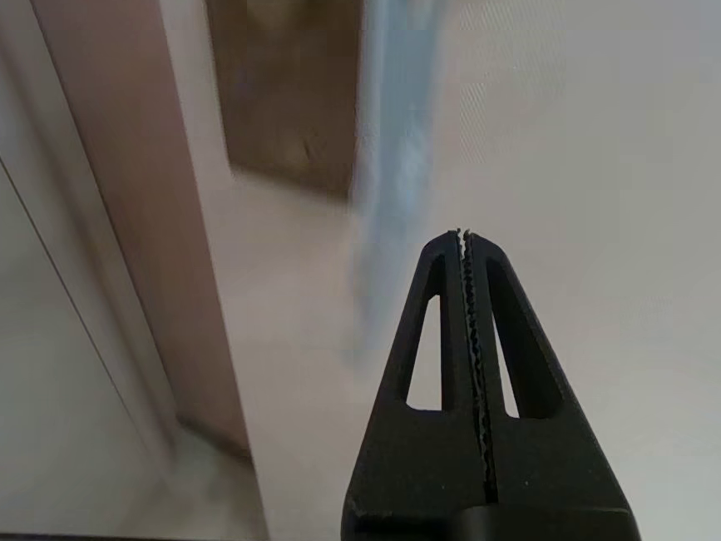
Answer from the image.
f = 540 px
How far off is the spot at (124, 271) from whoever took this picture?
About 29.2 inches
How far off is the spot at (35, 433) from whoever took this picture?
About 28.1 inches
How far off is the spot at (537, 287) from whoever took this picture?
About 9.7 inches
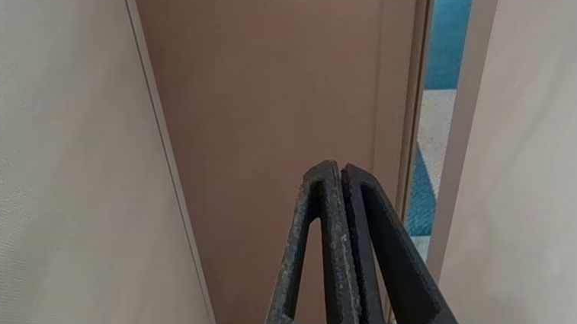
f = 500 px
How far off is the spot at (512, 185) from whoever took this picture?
About 22.2 inches
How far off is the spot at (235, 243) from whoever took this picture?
About 33.9 inches
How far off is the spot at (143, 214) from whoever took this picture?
About 20.2 inches
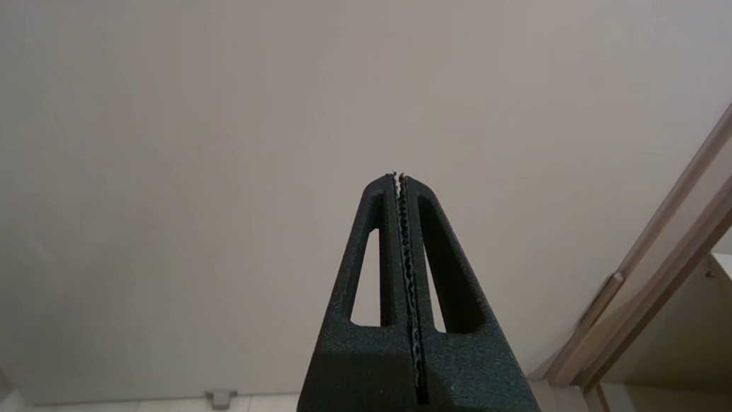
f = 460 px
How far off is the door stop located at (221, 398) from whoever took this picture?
About 30.0 inches
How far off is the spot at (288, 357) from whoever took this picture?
About 28.3 inches
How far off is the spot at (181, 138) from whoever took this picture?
About 16.9 inches
